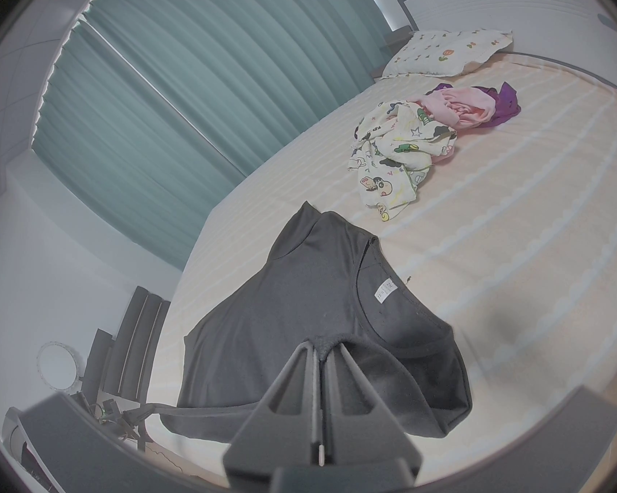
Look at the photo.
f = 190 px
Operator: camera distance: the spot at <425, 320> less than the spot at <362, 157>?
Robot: yep
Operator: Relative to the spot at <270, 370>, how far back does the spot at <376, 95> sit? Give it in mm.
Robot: around 481 mm
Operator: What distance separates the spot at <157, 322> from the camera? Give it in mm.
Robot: around 1689 mm
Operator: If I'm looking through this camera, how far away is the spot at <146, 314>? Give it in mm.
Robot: around 1625 mm
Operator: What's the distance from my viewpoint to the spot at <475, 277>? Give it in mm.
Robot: around 176 mm
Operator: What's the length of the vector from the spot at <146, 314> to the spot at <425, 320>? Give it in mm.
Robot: around 2492 mm
